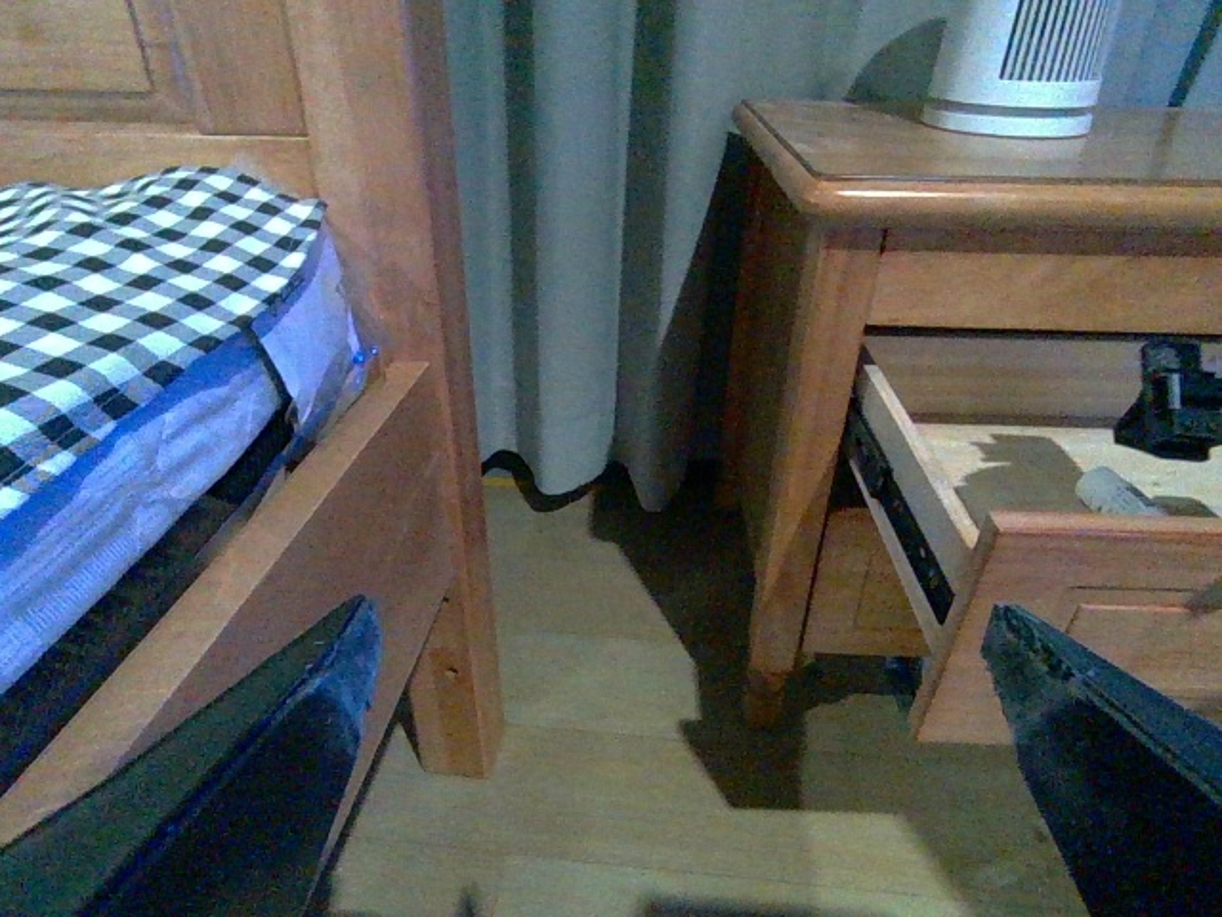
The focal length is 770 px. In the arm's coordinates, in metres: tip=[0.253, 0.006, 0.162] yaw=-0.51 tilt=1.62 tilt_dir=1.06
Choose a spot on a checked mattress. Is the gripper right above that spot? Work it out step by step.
Checked mattress: at (134, 325)
Going straight down, the gripper lands: below the image
Gap right in the image ≈ -0.173 m
Gap up in the image ≈ 0.177 m
Image right, in the arm's axes = (cos(yaw), sin(yaw)) = (cos(-0.51), sin(-0.51)) = (0.873, -0.488)
Image up, in the arm's axes = (-sin(yaw), cos(yaw)) = (0.488, 0.873)
Move = gap right × image right + gap up × image up = -0.173 × (0.873, -0.488) + 0.177 × (0.488, 0.873) = (-0.065, 0.239) m
New position = tip + move = (0.253, 0.006) + (-0.065, 0.239) = (0.188, 0.245) m
Length of the move = √((-0.065)² + 0.239²) = 0.248 m
Lined up (within 0.02 m)? 0.248 ≥ 0.02, so no
